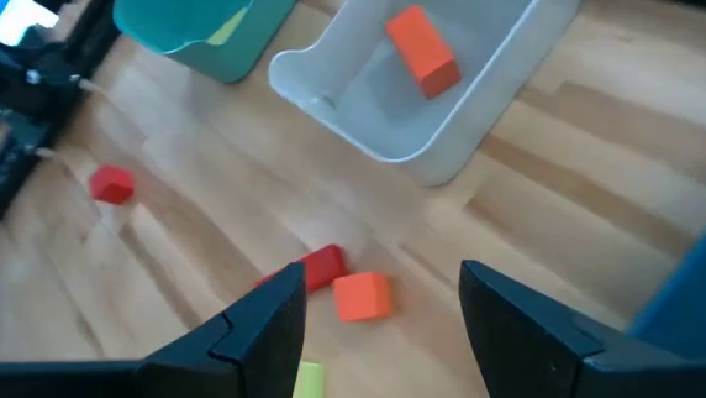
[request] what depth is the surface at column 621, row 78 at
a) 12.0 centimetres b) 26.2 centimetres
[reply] b
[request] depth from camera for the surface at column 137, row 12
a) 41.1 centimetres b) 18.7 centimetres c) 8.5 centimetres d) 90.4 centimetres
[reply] a
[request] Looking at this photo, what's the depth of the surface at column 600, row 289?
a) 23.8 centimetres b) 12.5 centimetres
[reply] a
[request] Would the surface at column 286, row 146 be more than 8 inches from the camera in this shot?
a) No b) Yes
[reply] b
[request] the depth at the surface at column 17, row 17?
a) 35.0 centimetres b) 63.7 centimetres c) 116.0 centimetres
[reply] b
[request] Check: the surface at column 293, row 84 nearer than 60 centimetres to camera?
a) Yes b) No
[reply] a
